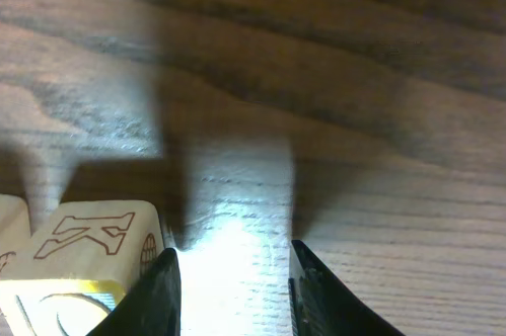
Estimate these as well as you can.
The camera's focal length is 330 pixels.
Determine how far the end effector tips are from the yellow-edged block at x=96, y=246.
~3.6 centimetres
